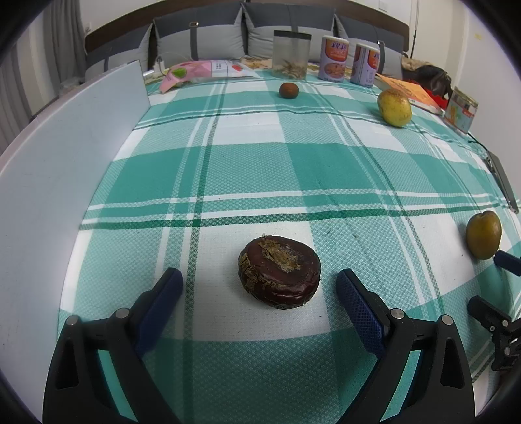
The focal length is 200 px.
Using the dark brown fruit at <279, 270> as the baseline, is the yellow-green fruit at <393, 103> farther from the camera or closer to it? farther
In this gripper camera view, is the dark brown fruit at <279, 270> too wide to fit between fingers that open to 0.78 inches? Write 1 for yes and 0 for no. 1
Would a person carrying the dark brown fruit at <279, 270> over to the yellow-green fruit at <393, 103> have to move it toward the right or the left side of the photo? right
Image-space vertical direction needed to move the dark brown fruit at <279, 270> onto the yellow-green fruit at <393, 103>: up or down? up
